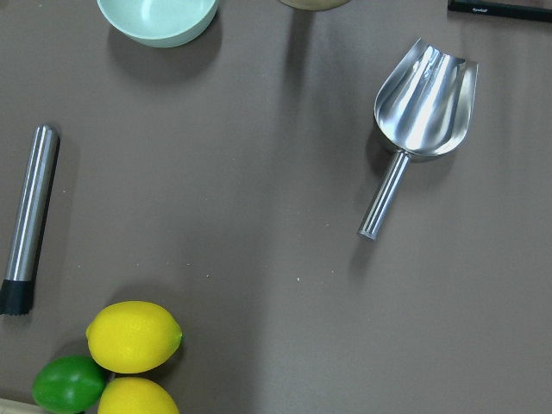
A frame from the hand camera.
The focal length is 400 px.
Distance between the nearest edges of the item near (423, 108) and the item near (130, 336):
19.6 cm
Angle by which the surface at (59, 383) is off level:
13°
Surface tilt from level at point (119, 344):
4°
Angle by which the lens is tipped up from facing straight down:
8°
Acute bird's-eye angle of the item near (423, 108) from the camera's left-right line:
67°
